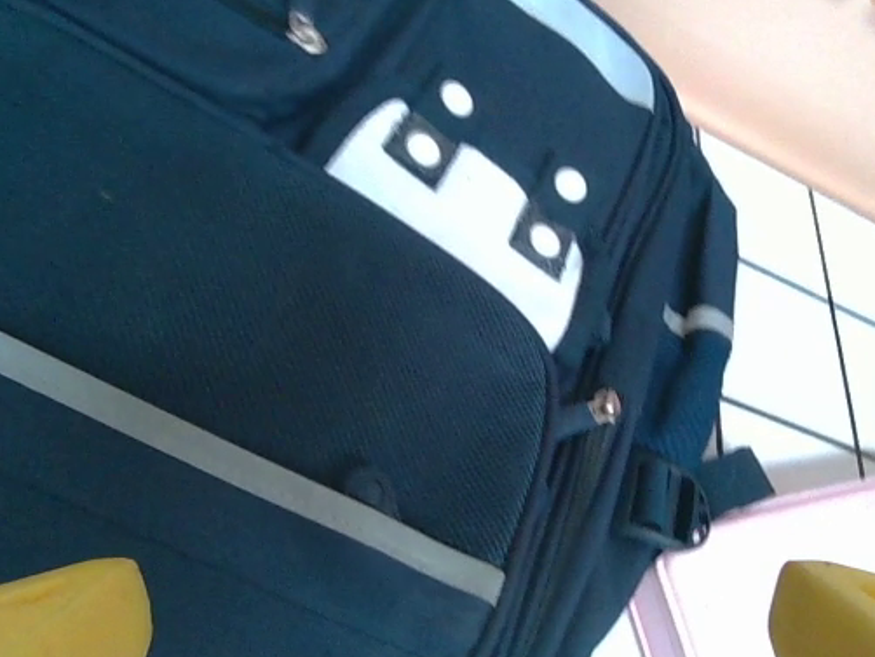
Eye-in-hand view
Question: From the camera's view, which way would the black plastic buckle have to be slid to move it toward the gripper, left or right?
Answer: left

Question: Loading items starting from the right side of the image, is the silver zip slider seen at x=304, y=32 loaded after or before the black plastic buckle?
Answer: after

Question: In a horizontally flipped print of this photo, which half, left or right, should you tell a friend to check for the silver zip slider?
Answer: right

